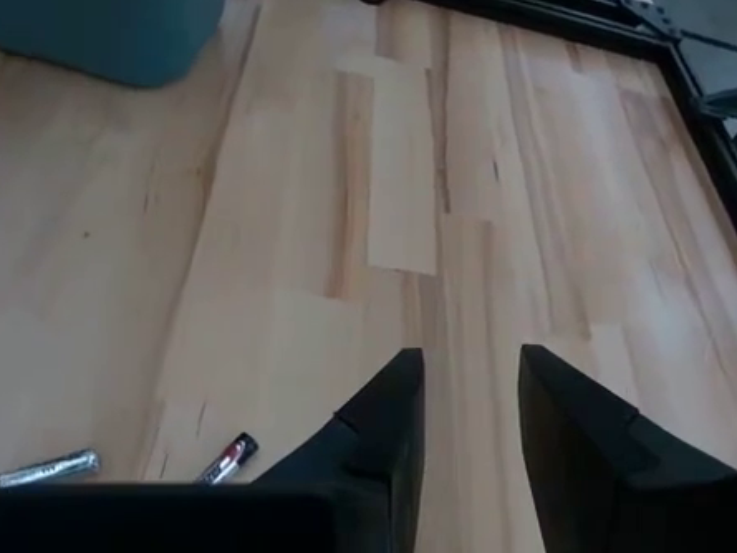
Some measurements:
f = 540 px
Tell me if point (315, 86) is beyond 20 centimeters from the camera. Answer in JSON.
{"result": true}
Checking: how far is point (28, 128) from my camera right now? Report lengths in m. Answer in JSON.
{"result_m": 0.313}
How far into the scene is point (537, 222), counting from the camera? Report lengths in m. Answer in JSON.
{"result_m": 0.359}
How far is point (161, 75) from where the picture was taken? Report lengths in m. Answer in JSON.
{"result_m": 0.343}
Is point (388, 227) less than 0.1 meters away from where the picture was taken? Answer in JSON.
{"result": false}
